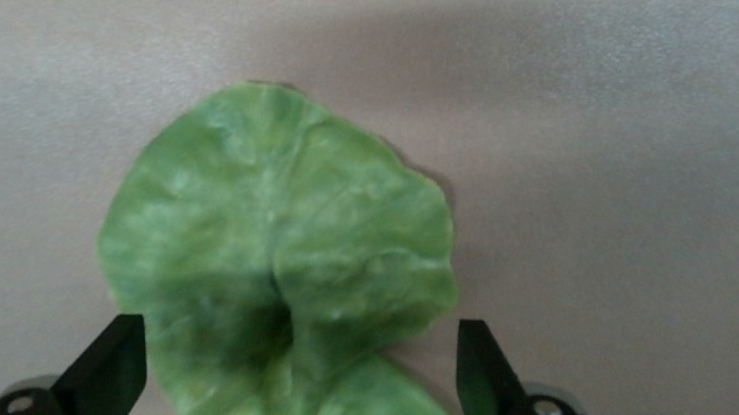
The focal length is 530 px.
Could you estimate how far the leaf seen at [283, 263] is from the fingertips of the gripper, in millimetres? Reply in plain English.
The gap from the gripper tips to the leaf seen at [283, 263] is around 27 mm.

